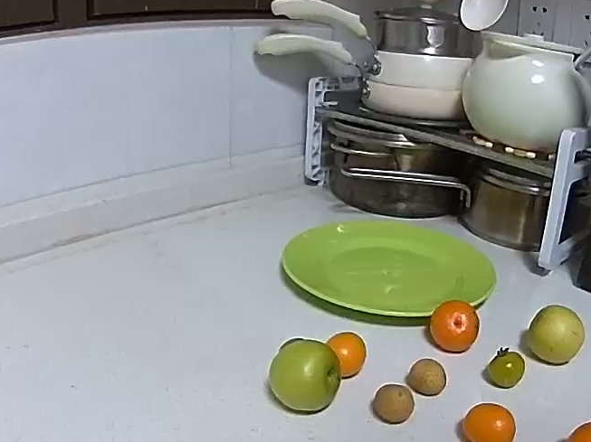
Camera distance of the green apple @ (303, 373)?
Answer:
approx. 36.9 cm
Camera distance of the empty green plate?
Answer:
approx. 58.8 cm
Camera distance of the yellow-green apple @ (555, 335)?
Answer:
approx. 42.4 cm
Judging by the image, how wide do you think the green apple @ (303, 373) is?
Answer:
approx. 5.0 cm
